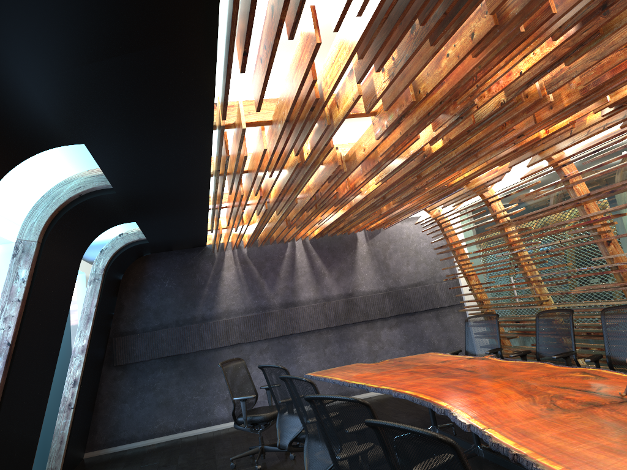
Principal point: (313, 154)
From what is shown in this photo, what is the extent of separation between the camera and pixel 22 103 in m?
2.93

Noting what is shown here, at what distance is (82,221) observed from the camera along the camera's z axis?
217 inches

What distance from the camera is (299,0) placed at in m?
2.18

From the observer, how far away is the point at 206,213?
674 cm

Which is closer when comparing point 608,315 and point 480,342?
point 608,315

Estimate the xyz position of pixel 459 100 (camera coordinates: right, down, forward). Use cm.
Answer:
(103, -38, 378)

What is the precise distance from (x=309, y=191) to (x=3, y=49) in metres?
4.15

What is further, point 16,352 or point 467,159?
point 467,159

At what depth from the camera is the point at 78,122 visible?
332 cm

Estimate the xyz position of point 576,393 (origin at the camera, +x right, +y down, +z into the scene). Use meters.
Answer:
(1.90, 1.72, 3.87)

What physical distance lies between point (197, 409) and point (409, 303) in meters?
4.22

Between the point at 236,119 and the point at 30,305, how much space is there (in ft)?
8.60

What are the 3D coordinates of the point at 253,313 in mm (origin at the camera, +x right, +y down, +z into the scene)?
(-1082, 2845, 9632)

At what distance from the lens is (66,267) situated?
224 inches

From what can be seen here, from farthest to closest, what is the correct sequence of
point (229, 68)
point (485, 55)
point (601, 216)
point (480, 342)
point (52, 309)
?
point (480, 342)
point (601, 216)
point (52, 309)
point (485, 55)
point (229, 68)

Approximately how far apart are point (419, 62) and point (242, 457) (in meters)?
5.67

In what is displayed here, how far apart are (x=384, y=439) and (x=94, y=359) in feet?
23.1

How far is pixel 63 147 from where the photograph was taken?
5.17 m

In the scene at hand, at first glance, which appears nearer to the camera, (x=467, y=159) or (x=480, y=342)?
(x=467, y=159)

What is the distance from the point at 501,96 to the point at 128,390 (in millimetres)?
7922

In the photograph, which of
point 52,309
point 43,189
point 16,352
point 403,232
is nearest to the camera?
point 16,352

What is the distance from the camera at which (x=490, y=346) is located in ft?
23.5

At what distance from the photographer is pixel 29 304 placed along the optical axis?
4671mm
